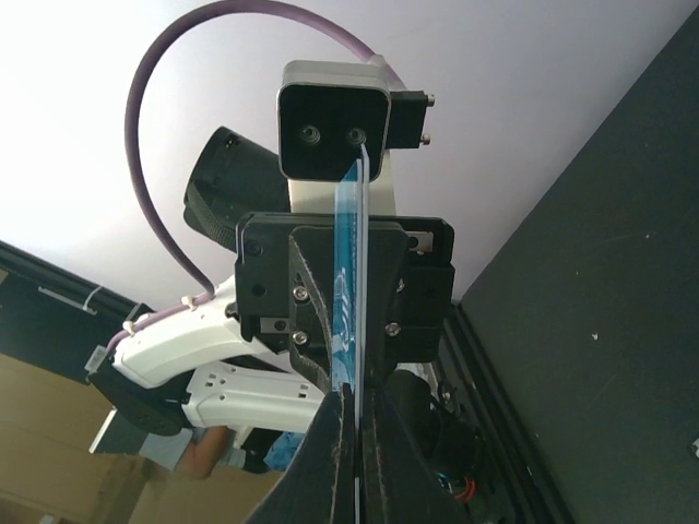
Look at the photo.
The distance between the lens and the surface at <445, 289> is 21.2 cm.
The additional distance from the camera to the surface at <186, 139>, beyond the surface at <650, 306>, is 24.1 cm.
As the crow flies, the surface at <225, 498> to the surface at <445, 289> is 334.3 cm.
